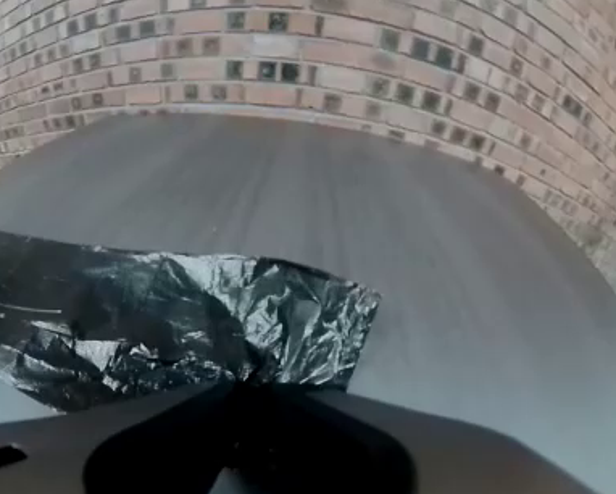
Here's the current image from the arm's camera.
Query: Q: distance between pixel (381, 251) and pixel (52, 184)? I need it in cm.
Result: 40.0
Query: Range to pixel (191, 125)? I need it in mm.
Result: 454
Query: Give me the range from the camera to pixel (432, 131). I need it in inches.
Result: 24.0
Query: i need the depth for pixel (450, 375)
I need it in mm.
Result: 135
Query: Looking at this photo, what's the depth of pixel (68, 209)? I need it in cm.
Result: 17.6
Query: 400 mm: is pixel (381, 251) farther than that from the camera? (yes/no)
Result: No.
